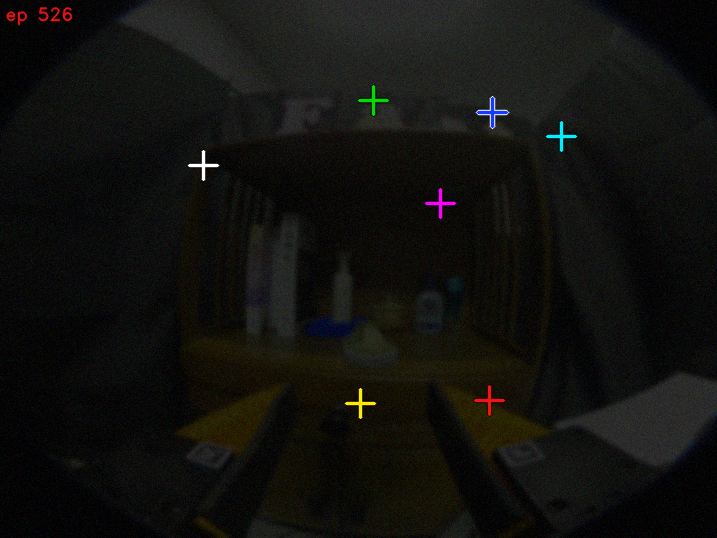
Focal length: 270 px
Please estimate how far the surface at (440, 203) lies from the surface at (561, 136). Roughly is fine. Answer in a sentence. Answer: It comes to 127 cm.
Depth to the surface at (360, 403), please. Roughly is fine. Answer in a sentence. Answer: I'd estimate 33 cm.
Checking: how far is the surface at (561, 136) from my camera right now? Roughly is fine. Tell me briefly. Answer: 110 cm.
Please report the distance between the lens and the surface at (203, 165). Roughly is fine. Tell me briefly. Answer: About 40 cm from the camera.
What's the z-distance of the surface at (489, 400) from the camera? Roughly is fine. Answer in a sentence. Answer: The depth is 30 cm.
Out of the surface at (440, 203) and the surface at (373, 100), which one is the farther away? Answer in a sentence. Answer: The surface at (373, 100) is further away.
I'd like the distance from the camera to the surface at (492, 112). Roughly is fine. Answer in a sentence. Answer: It's about 152 cm away.
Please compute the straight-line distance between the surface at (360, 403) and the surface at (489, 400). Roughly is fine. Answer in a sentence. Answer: It's about 18 cm.
